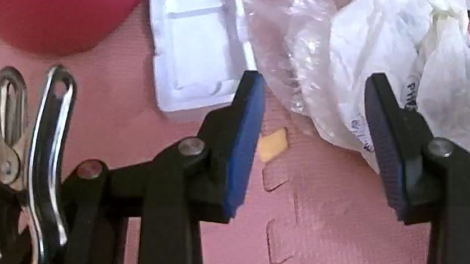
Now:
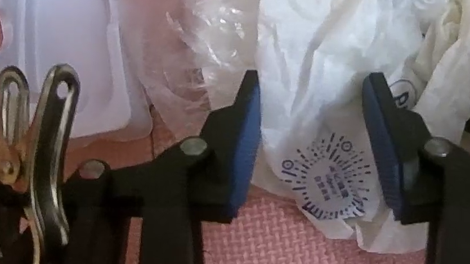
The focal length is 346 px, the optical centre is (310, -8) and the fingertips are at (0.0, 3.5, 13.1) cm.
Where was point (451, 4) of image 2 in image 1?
[432, 34]
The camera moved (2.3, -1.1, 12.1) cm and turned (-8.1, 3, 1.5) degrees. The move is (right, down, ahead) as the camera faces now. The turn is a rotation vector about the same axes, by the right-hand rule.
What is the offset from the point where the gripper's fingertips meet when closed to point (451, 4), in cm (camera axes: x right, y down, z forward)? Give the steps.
Same point in image 1: (432, 34)
Lens distortion: too large to triangulate
Estimated depth ≈ 12.5 cm
Right of the camera ≈ 5.4 cm
Down from the camera ≈ 0.5 cm
From the fingertips = (right, down, depth) - fingertips = (5.4, 0.5, 12.5) - (0.0, 3.5, 13.1) = (5.4, -3.0, -0.6) cm
Between the fingers? no
